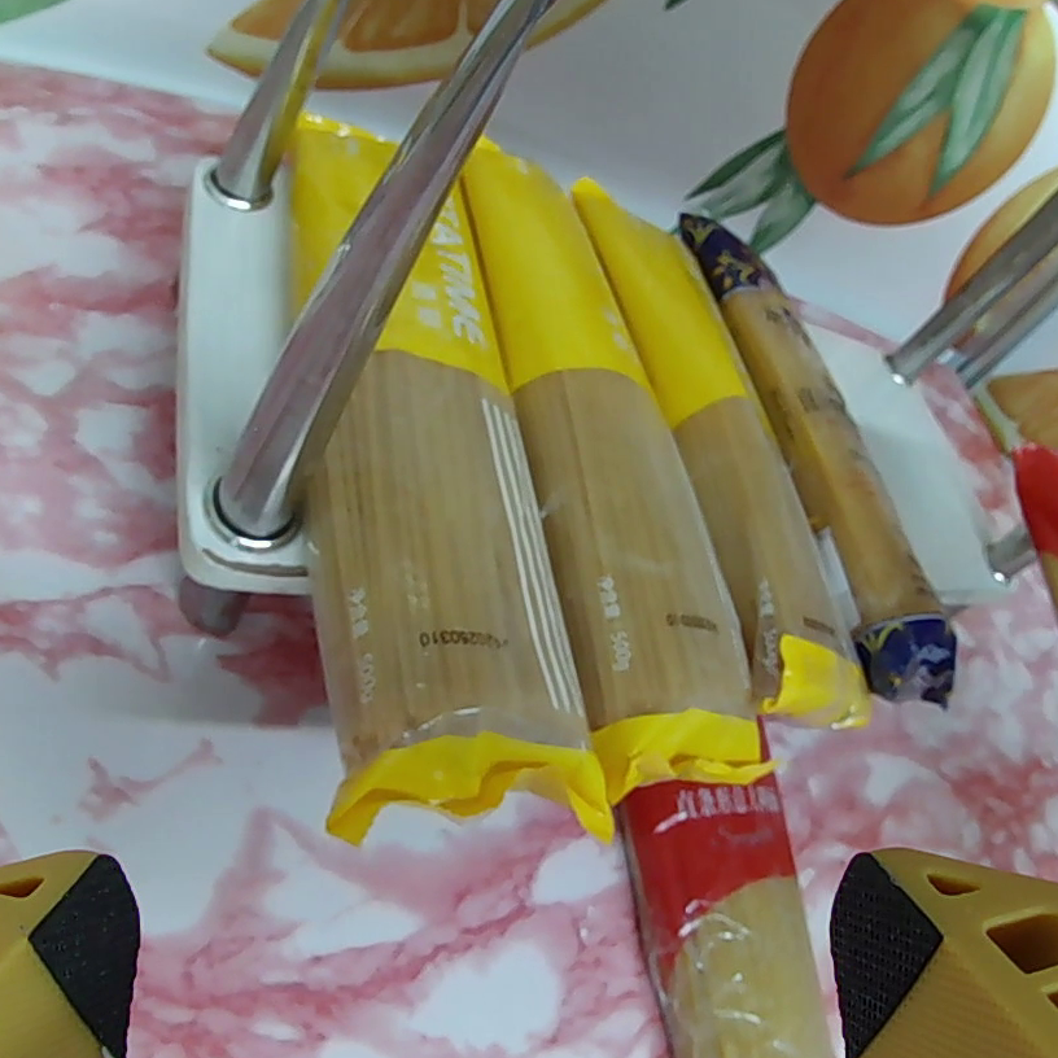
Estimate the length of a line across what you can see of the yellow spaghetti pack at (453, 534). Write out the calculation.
Actual size ≈ 7.1 cm
Edge pixels: (310, 569), (537, 515)
Size in pixels = √((537 − 310)² + (569 − 515)²) = 233 px
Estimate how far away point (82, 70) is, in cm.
45.6
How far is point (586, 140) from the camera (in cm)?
59.1
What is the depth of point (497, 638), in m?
0.226
